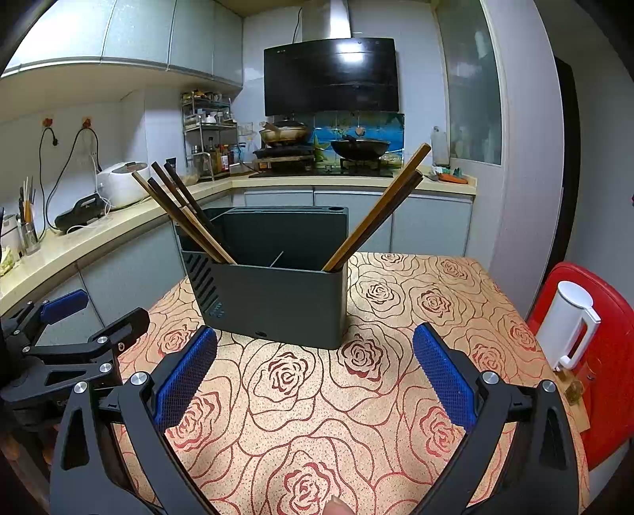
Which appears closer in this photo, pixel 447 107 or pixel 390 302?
pixel 390 302

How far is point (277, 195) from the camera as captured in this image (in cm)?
115.3

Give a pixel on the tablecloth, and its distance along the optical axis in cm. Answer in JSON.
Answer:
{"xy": [337, 427], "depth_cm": 19.7}

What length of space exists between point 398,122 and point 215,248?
150.5 cm

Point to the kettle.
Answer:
[566,323]

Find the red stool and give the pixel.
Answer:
(610, 356)

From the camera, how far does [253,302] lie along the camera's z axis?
29.0 centimetres

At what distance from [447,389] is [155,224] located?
0.93 meters

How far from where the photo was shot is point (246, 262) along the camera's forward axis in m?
0.32

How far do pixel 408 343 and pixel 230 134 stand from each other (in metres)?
1.74

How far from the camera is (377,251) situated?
1.15 m

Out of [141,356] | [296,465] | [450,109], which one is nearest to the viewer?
[296,465]

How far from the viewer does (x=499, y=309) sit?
330mm

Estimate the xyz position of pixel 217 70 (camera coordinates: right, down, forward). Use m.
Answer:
(-0.615, -1.193, 1.099)

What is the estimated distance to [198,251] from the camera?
0.29 meters

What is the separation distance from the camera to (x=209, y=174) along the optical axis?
4.214ft

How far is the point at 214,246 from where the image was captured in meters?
0.26

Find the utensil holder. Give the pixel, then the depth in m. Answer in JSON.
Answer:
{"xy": [277, 305], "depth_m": 0.283}

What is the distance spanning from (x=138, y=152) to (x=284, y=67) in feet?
3.36

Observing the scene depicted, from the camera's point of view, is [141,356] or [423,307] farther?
[423,307]

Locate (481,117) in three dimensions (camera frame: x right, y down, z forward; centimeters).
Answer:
(73.1, -62.9, 74.7)
